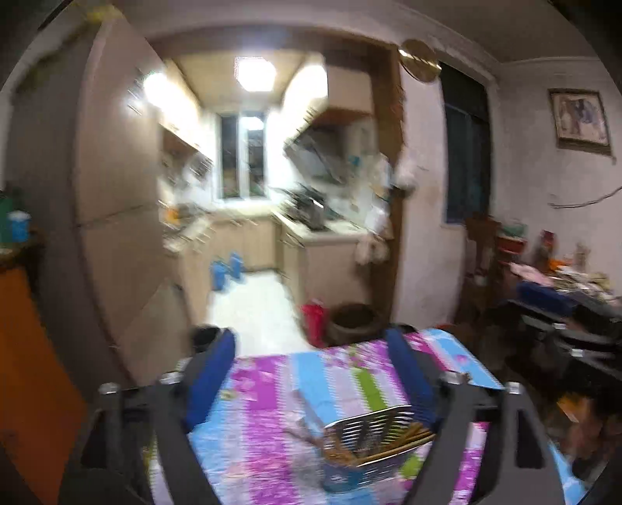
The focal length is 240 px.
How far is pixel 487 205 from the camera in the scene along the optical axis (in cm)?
177.5

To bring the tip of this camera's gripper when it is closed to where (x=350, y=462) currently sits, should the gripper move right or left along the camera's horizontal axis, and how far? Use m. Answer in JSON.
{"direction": "right", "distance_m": 0.047}

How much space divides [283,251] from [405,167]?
4.697ft

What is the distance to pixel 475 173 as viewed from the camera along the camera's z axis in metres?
1.584

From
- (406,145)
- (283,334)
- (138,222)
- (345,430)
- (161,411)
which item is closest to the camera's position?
(161,411)

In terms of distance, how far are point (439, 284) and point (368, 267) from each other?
57.8 cm

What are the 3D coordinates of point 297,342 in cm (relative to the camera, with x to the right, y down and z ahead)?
(-9.9, 61.4, 180.4)

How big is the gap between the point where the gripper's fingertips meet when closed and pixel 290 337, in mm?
1823

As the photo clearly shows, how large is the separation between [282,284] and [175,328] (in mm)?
1840

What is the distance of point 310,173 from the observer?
2.638 m

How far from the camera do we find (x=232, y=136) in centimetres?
293.6

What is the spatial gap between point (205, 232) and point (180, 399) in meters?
2.477

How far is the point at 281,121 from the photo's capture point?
2.873 m

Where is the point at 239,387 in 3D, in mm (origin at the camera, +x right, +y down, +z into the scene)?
(-161, 280, 478)

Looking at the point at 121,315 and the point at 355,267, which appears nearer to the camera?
the point at 121,315

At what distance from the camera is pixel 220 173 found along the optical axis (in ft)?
10.062

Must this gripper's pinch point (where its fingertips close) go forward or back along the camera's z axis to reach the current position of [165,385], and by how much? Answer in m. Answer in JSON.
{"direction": "back", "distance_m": 0.049}

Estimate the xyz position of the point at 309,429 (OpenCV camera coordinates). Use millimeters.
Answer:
(-1, 315, 378)

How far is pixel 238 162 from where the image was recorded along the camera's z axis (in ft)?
10.220

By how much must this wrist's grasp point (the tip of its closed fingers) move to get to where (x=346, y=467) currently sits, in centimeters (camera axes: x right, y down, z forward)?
(4.2, 19.9, 6.8)

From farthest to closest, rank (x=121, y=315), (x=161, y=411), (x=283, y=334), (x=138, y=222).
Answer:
(x=283, y=334) → (x=138, y=222) → (x=121, y=315) → (x=161, y=411)

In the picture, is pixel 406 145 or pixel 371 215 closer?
pixel 406 145

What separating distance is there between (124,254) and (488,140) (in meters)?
2.697

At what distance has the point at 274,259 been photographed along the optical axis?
308.7cm

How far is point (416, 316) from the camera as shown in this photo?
1.688 m

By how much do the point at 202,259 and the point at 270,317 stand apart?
829 mm

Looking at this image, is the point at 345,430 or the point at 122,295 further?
the point at 122,295
